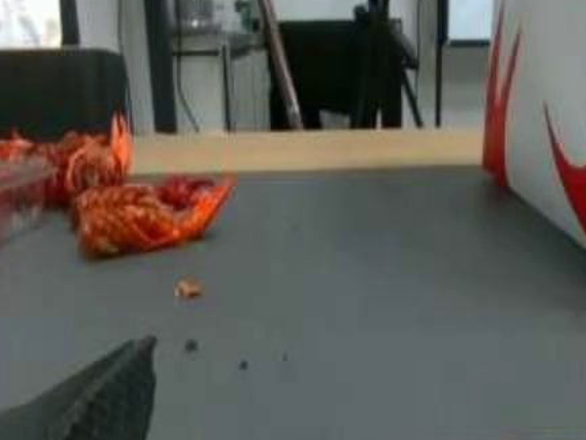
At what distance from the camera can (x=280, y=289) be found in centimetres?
32.0

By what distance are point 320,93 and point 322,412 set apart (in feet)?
9.077

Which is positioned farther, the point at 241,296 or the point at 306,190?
the point at 306,190

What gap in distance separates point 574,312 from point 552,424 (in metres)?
0.087

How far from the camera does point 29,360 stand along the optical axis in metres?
0.267

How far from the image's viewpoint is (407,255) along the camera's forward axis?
35.4 cm

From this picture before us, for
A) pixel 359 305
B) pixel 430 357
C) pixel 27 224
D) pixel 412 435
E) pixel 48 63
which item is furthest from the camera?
pixel 48 63

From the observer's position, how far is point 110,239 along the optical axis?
0.379 metres

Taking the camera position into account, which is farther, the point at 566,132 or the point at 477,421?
the point at 566,132

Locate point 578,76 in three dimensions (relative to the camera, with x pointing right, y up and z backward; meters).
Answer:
(0.141, 0.053, -0.320)

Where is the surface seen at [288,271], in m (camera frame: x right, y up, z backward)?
(-0.001, -0.021, -0.340)

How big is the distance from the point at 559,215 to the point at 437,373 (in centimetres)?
17.1

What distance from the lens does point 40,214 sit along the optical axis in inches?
18.26

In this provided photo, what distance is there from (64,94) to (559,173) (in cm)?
56.1

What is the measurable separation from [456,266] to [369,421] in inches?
5.56

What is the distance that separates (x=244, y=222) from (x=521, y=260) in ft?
0.593

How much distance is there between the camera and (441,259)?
34.1 centimetres

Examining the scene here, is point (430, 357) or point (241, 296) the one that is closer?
point (430, 357)

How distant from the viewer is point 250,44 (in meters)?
2.476

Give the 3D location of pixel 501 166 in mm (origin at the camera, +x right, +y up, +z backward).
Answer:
(152, 29, -475)

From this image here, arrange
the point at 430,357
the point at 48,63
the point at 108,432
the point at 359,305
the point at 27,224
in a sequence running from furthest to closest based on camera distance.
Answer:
the point at 48,63 > the point at 27,224 > the point at 359,305 > the point at 430,357 > the point at 108,432

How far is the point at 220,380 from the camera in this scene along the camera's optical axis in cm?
24.0

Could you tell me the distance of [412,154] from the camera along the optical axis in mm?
643
